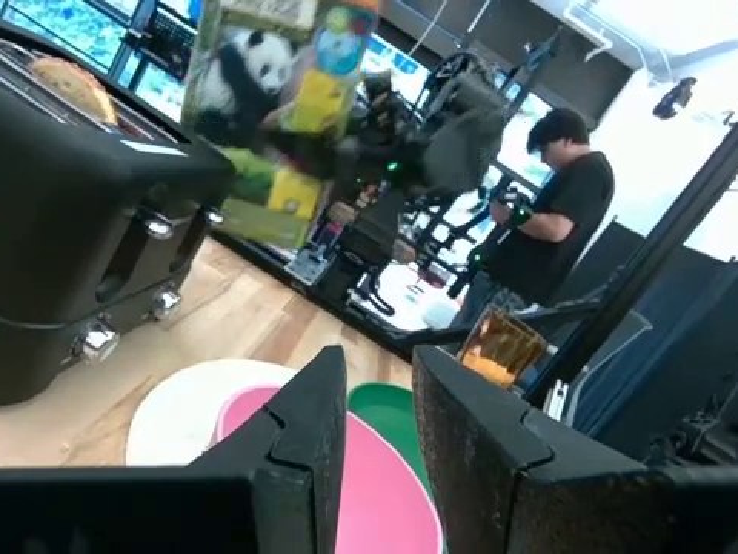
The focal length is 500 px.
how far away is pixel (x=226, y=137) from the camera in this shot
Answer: roughly 0.50 m
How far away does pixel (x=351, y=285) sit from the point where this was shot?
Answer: roughly 0.79 m
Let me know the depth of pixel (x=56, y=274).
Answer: roughly 0.26 m
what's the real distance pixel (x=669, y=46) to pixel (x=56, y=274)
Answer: roughly 5.06 m
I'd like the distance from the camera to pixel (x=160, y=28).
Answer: roughly 3.61 m
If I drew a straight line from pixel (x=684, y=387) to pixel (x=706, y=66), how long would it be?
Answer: roughly 2.62 m
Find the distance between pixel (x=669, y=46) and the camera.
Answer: roughly 4.19 m
